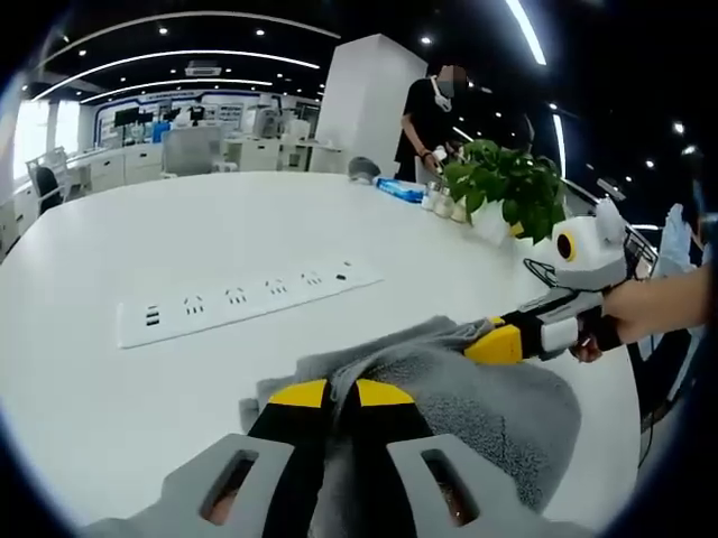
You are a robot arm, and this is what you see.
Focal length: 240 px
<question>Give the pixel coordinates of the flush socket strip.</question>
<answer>(247,300)</answer>
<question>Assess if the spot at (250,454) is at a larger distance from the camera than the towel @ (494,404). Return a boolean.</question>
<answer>False</answer>
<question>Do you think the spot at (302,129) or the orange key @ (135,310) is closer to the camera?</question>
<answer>There isn't an orange key in this view.</answer>
